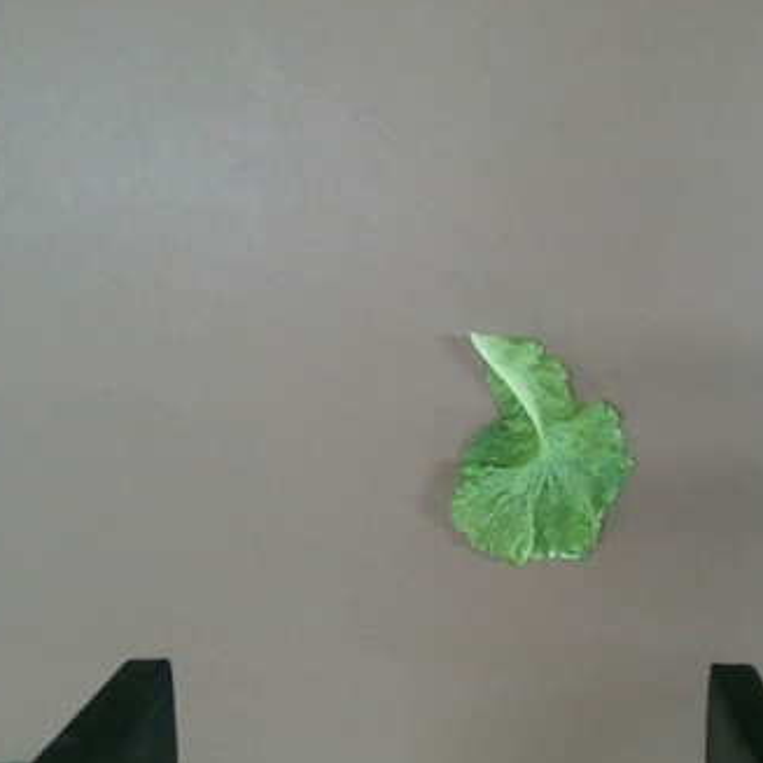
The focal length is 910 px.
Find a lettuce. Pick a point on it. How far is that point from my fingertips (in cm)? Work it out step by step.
Where the fingertips would meet: at (440, 716), depth ≈ 16.4 cm
Lettuce: at (537, 470), depth ≈ 61.1 cm
Forward = object depth - fingertip depth = 61.1 - 16.4 = 44.7 cm
Right of the fingertips ≈ 3.7 cm
Down from the fingertips ≈ 0.2 cm
Straight-line distance = sqrt(forward^2 + right^2 + down^2) = sqrt(44.7^2 + 3.7^2 + 0.2^2) = 44.9 cm
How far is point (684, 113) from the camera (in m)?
0.602
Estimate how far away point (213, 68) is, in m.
0.589
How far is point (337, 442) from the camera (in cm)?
62.6
